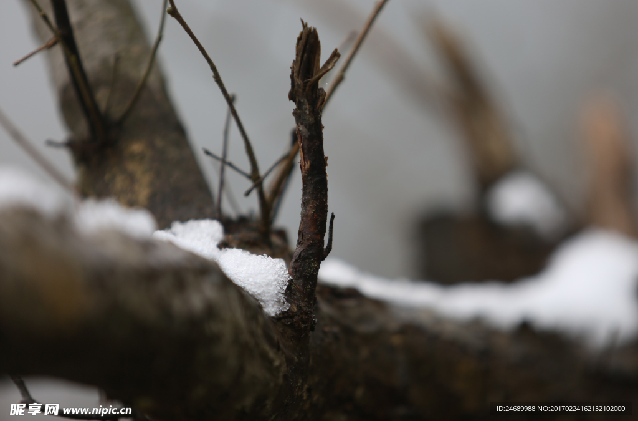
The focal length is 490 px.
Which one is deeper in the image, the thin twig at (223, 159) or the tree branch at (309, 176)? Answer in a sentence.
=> Of the tree branch at (309, 176) and the thin twig at (223, 159), the one farther from the camera is the thin twig.
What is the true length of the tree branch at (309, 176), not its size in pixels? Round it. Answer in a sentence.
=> The length of the tree branch at (309, 176) is about 0.10 m.
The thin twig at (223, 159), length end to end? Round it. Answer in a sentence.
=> The actual length of the thin twig at (223, 159) is close to 0.06 m.
